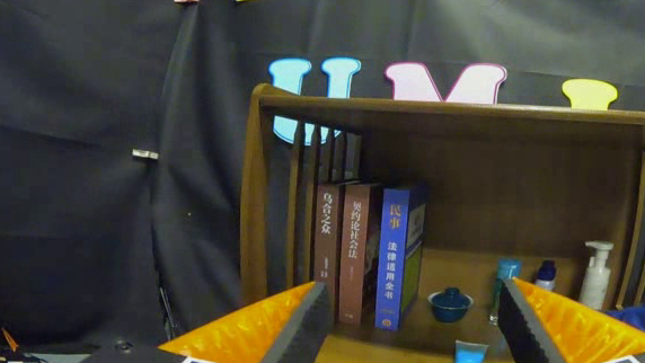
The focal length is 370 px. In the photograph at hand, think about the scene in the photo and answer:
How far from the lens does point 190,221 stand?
129.7 centimetres

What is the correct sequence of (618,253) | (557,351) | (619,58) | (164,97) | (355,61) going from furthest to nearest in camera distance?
1. (164,97)
2. (355,61)
3. (619,58)
4. (618,253)
5. (557,351)

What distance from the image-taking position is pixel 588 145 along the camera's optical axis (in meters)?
0.50

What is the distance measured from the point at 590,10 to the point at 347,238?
0.92 metres

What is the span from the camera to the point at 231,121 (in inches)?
47.10

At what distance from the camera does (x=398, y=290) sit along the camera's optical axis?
0.54m

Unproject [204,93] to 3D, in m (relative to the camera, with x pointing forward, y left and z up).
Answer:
(1.242, 0.434, 0.340)

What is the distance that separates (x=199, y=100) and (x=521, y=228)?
3.721 ft

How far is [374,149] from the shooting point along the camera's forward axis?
2.264 feet

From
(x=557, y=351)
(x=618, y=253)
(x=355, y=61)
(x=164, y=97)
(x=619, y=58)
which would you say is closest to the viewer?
(x=557, y=351)

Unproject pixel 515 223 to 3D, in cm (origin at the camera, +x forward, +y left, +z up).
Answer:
(57.5, -32.8, -9.3)

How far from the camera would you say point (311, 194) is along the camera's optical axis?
1.800 feet

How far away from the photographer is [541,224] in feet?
1.81

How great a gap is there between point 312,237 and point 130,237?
0.98 meters

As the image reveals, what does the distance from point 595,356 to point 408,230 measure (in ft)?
1.56

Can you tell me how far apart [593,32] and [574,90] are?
0.21m

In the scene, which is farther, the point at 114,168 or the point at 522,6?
the point at 114,168

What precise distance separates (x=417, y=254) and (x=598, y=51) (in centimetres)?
75.9

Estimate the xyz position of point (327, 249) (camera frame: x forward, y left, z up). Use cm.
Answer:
(54.8, -0.4, -11.7)

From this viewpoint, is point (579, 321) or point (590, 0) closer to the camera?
point (579, 321)

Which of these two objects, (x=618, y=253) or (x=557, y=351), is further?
(x=618, y=253)

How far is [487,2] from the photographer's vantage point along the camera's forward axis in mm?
830

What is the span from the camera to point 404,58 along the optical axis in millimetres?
948
